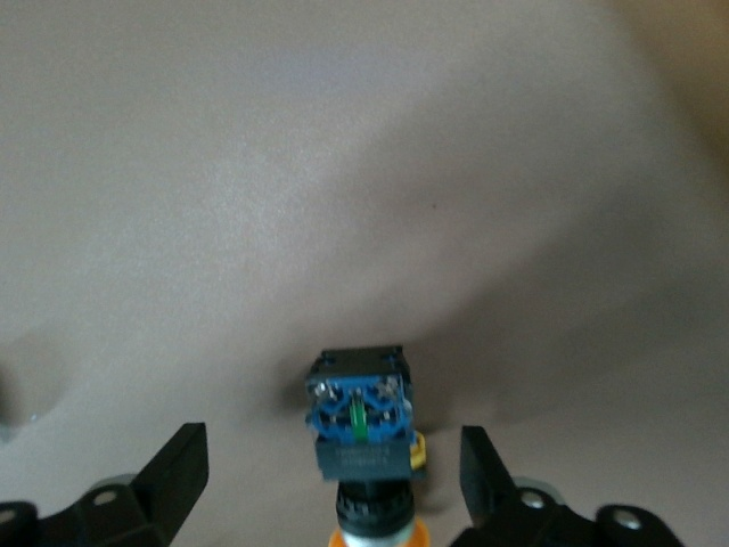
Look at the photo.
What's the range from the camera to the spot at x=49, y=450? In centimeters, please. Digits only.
20
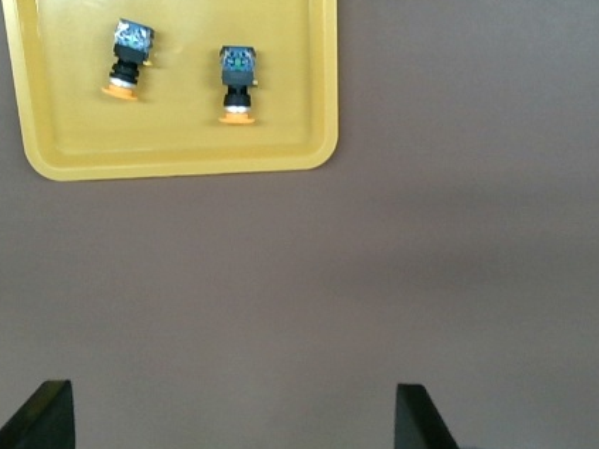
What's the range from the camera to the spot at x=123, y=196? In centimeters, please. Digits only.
62
